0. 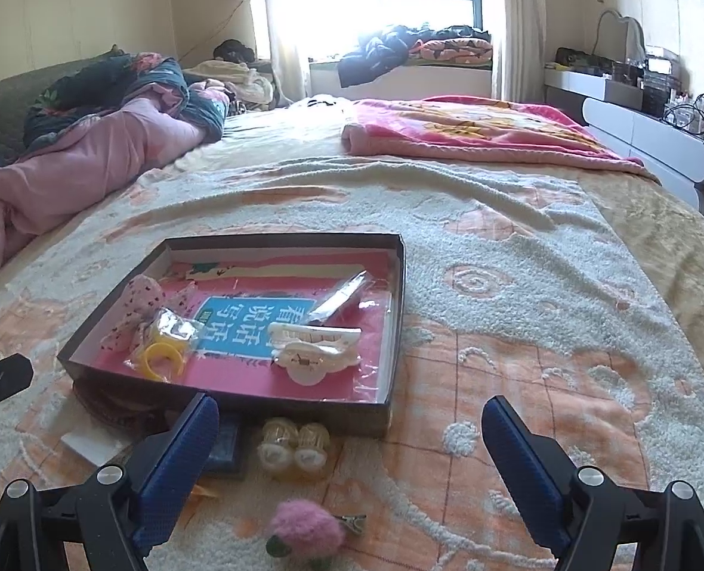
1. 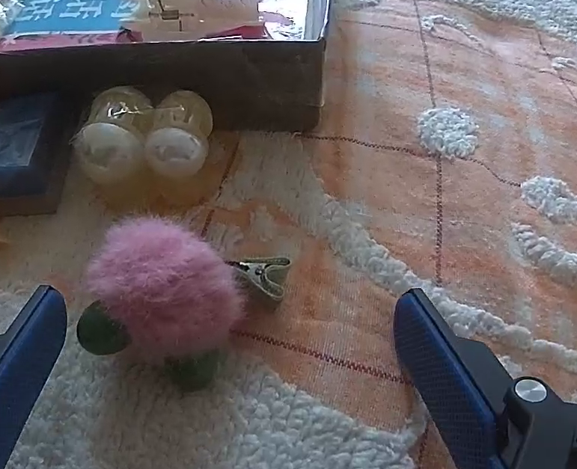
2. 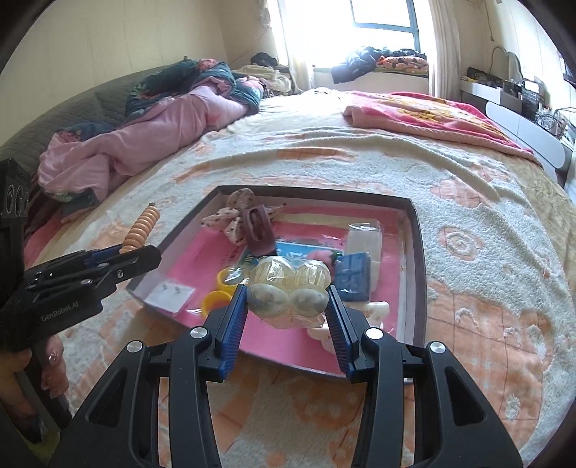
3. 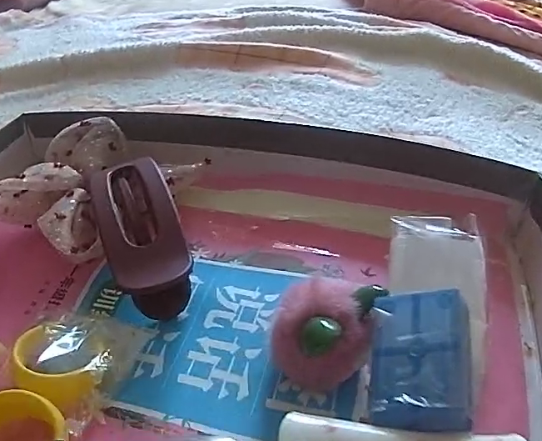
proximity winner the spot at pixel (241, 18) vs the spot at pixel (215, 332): the spot at pixel (215, 332)
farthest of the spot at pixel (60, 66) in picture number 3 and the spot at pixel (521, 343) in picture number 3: the spot at pixel (60, 66) in picture number 3
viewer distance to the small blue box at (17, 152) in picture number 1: 5.2 inches
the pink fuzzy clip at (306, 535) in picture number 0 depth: 5.9 inches
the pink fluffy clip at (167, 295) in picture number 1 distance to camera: 3.9 inches
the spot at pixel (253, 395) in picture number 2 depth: 5.9 inches
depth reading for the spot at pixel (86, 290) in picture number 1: 5.1 inches
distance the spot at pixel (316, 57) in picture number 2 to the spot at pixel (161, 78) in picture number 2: 82.7 inches
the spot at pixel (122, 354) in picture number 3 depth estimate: 6.8 inches
